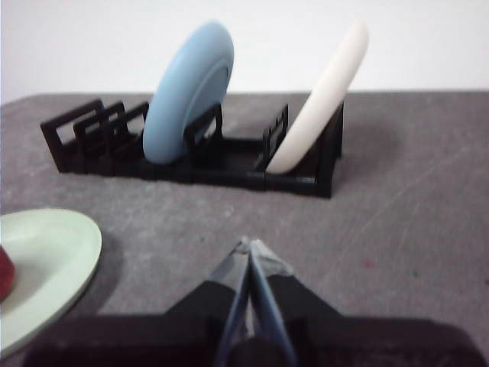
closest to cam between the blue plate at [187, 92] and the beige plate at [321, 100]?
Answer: the beige plate
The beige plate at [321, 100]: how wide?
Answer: 30 millimetres
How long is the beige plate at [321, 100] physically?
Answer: 165 millimetres
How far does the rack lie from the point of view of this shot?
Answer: 484 millimetres
